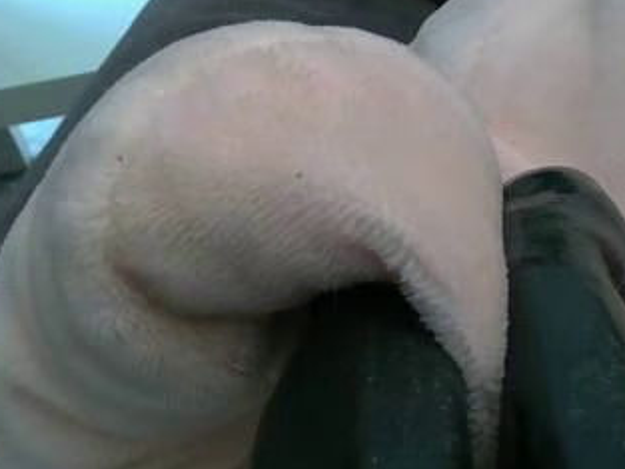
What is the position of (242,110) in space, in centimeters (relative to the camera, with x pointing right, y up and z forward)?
(-0.5, 1.0, 6.4)

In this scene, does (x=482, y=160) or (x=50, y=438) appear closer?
(x=482, y=160)

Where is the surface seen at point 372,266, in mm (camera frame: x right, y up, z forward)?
(5, -2, 62)

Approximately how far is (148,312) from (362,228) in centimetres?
2.2

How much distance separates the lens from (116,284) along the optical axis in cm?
7.0

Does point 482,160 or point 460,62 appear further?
point 460,62

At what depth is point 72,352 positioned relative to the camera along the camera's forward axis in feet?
0.259

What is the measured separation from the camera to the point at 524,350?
6.1cm

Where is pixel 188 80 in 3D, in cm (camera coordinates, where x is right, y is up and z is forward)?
(-1.0, 1.3, 6.6)

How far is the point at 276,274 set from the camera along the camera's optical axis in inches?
2.52

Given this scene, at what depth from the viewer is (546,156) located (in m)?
0.105

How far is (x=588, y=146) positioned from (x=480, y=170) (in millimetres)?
42

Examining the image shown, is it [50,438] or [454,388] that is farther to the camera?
[50,438]

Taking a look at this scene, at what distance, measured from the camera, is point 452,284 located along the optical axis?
2.41 inches

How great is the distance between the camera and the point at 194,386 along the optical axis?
79mm

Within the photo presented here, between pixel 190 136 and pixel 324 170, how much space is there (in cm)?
1.1

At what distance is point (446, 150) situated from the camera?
0.221ft

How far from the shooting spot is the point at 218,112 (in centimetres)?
6.5

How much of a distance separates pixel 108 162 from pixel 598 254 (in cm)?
4.4

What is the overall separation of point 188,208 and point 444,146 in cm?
2.2
